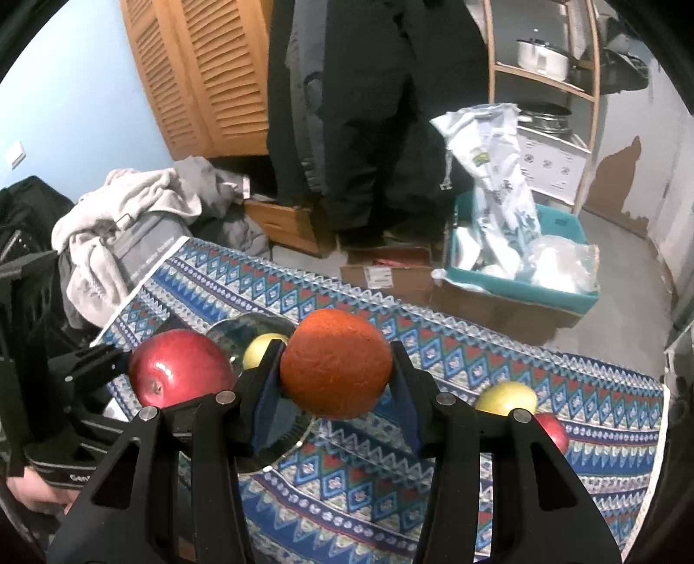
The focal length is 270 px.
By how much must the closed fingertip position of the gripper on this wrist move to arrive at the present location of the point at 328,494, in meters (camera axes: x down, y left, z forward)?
(0.207, 0.010, 0.104)

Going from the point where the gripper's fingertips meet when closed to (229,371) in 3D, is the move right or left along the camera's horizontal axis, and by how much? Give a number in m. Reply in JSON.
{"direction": "left", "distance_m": 0.071}

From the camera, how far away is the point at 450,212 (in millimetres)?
564

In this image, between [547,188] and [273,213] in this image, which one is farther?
[273,213]

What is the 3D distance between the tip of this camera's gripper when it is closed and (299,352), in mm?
37

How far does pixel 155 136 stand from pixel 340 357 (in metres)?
1.359

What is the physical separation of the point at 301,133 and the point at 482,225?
442 millimetres

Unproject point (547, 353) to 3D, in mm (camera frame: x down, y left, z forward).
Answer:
(103, -300, 282)

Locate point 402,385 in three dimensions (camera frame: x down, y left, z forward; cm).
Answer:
(3.7, -2.4, 8.9)

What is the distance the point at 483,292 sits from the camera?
455mm

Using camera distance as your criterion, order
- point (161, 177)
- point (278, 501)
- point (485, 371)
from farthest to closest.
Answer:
point (161, 177), point (485, 371), point (278, 501)

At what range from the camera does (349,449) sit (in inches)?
10.51

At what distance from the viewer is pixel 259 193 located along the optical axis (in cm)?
102.8

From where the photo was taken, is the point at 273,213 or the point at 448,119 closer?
the point at 448,119

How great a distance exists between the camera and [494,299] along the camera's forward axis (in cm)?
46.0

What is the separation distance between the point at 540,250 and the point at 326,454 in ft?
1.705

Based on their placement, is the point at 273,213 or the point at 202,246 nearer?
the point at 202,246

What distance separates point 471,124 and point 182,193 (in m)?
0.744

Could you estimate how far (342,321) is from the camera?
104 mm

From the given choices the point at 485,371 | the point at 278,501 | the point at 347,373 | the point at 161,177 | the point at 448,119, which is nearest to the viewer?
the point at 347,373

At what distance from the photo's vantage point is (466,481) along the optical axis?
43 millimetres

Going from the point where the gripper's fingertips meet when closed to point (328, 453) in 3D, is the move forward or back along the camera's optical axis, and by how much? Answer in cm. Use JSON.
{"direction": "forward", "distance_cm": 13.5}

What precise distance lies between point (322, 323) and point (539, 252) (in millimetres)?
529

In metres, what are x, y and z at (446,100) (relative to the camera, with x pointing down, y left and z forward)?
(-0.355, -0.219, 0.409)

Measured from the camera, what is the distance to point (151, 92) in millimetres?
724

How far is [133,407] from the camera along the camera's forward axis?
327 mm

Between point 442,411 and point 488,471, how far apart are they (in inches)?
11.85
